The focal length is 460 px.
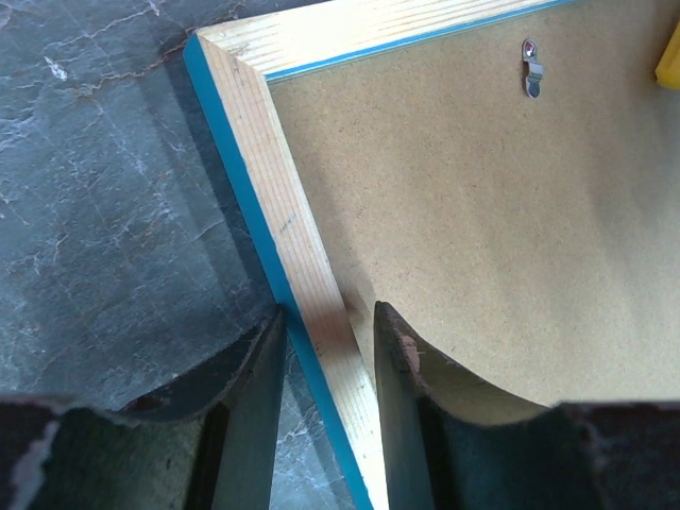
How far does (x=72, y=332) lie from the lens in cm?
12.6

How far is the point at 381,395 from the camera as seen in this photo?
11.9 cm

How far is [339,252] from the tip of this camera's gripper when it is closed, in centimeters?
2.0

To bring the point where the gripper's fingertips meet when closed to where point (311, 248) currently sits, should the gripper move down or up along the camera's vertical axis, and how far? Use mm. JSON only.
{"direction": "up", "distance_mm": 21}

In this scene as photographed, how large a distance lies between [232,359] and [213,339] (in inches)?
1.99

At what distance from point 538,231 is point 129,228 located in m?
0.15

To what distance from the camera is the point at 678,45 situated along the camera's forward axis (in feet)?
0.69

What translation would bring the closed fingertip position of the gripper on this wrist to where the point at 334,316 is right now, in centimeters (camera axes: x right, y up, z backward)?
(0.2, 0.0, 0.7)

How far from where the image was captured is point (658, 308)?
231 millimetres

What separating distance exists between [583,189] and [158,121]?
0.568 feet

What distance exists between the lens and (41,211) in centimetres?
12.1

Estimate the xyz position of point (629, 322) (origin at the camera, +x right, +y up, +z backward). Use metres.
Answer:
(0.140, -0.033, -0.222)

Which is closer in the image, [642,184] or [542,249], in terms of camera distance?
[542,249]

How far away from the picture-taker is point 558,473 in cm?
3.6

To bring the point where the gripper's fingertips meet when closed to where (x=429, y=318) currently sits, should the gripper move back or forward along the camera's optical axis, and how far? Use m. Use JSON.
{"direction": "forward", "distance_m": 0.019}

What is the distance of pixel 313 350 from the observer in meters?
0.14

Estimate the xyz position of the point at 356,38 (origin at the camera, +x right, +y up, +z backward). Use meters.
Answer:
(0.005, 0.065, -0.137)

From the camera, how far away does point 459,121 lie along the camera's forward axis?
168mm

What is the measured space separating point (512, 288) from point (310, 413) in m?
0.09

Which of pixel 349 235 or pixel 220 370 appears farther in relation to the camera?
pixel 349 235

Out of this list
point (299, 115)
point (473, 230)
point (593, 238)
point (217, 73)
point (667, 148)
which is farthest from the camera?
point (667, 148)

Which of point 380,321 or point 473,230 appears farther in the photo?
point 473,230

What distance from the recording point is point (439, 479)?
60 millimetres

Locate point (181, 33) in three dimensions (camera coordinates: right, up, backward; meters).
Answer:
(-0.047, 0.065, -0.133)

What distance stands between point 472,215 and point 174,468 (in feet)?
0.48

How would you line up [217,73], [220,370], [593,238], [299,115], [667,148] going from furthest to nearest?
[667,148] → [593,238] → [299,115] → [217,73] → [220,370]

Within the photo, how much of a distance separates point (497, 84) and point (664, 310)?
15.2cm
